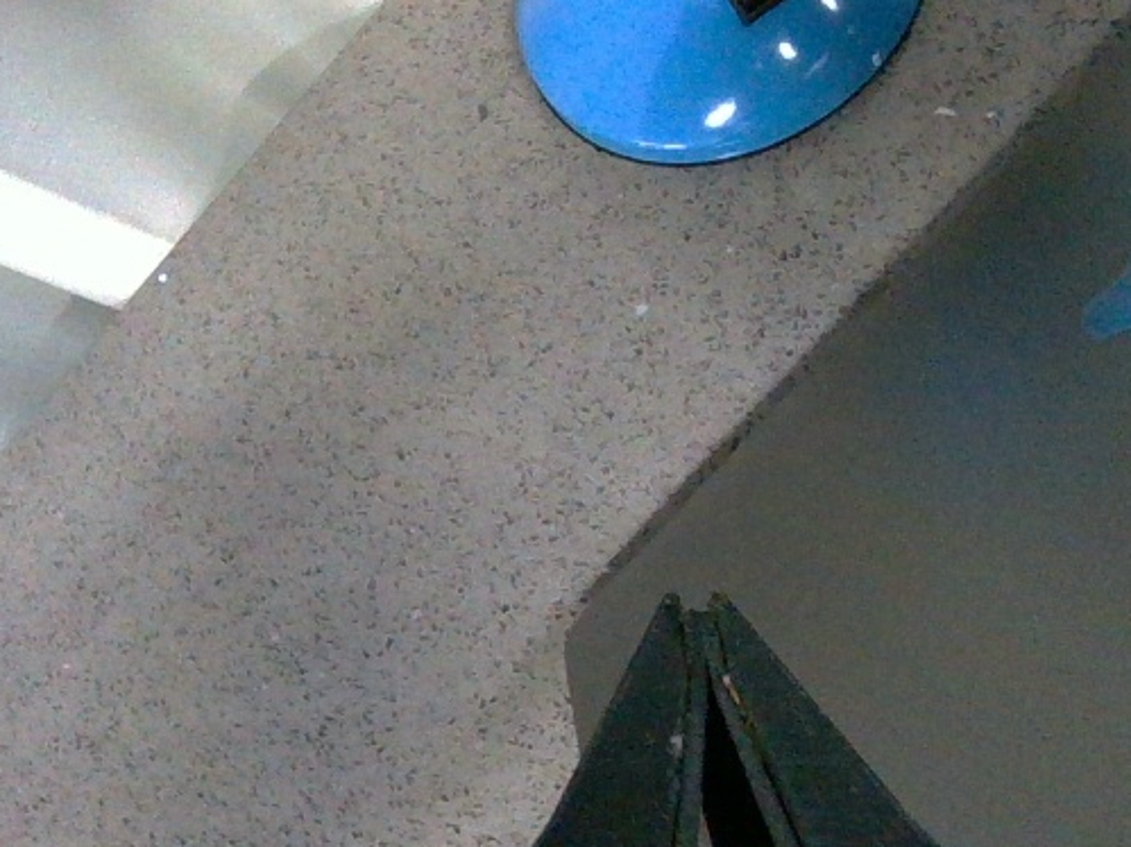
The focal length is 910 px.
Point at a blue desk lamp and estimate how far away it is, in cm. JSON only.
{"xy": [699, 16], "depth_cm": 27.9}
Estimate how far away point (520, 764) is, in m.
0.268
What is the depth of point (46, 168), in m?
0.311
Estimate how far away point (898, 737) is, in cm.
22.8
